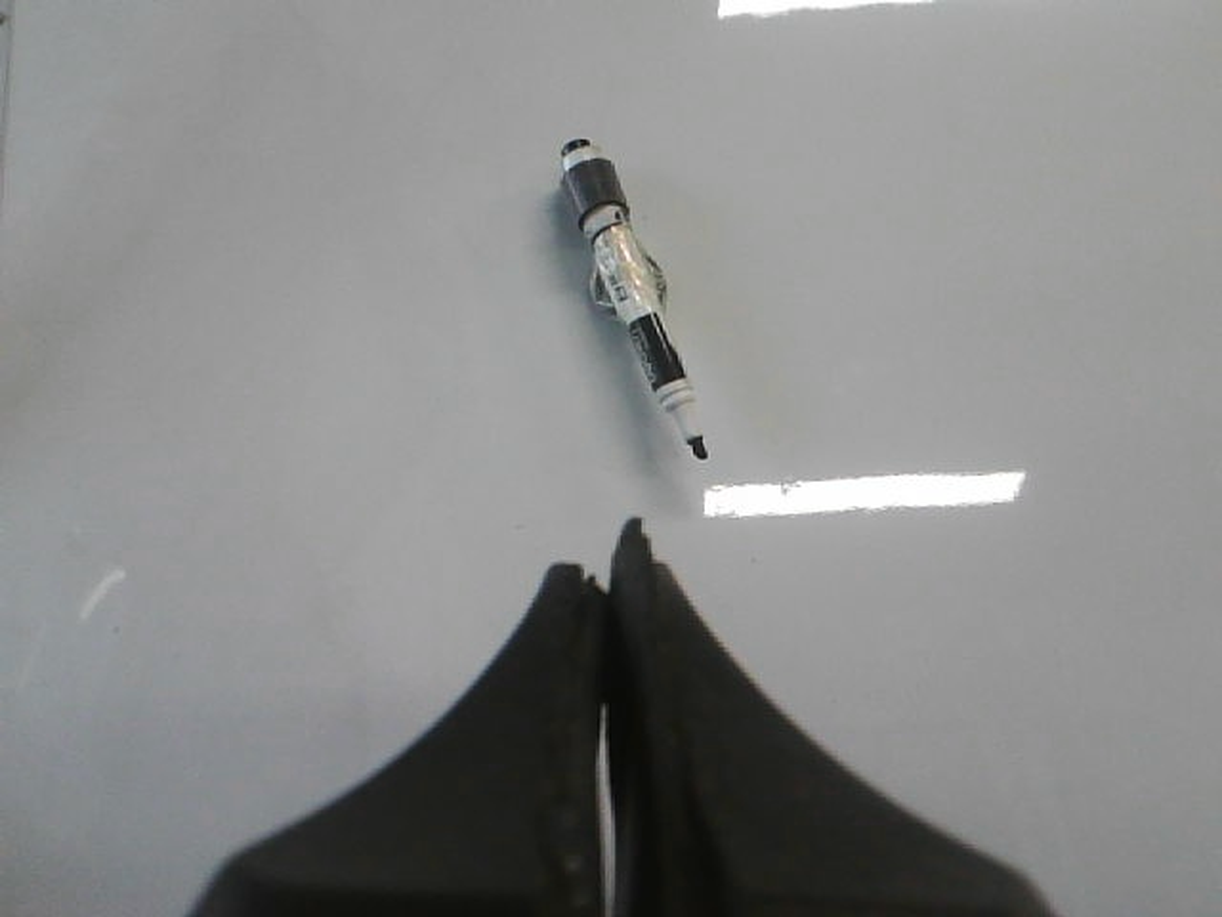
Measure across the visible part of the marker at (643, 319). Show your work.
True span ≈ 13.6 cm
Endpoints: (564, 146), (705, 455)
Apparent span = sqrt((705 - 564)^2 + (455 - 146)^2) = 340 px
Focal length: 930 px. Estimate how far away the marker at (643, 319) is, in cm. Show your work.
Distance = focal length * true span / apparent span = 930 * 13.6 / 340 = 37.2 cm
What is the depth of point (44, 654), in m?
0.366
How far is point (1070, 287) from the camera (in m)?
0.381
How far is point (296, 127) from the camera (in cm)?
40.5
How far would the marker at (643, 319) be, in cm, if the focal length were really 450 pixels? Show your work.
Distance = focal length * true span / apparent span = 450 * 13.6 / 340 = 18.0 cm
